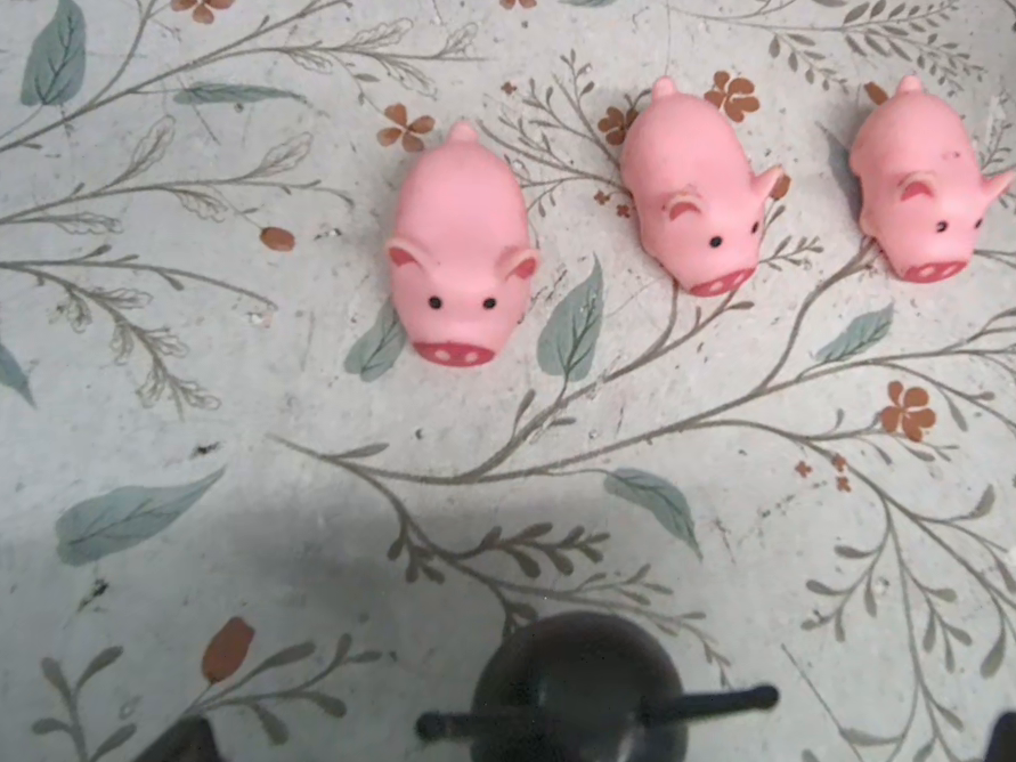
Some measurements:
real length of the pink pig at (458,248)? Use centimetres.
4.5 cm

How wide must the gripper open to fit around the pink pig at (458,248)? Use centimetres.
3.2 cm

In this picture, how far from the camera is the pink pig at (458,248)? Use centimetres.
16.3 cm

